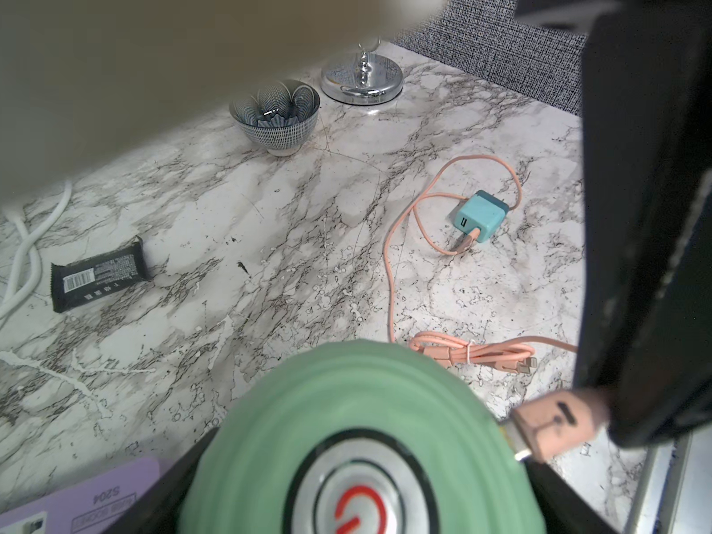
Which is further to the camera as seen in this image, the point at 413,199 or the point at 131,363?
the point at 413,199

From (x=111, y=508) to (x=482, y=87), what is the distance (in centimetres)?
64.0

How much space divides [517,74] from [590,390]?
26.56 inches

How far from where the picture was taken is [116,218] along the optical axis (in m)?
0.33

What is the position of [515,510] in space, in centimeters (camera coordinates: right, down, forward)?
(3.3, 4.7, 6.1)

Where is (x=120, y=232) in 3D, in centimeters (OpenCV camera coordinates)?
(-25.6, -3.5, 32.1)

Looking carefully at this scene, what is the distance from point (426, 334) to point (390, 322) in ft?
0.11

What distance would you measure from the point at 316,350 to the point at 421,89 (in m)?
0.56

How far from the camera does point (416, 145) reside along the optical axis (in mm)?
427

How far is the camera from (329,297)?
0.28m

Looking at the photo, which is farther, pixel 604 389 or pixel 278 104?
pixel 278 104

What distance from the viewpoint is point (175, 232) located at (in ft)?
1.06

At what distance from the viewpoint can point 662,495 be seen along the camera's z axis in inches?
8.04

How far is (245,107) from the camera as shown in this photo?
392 mm

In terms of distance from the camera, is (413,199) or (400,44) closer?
(413,199)

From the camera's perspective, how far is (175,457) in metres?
0.08

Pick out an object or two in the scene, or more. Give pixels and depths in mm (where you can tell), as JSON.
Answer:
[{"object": "purple power strip", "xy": [78, 504], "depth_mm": 167}, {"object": "pink cable plug", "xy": [558, 423]}, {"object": "dome", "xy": [356, 406]}, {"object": "teal adapter", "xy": [478, 217], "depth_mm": 316}]

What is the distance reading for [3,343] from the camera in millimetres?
248
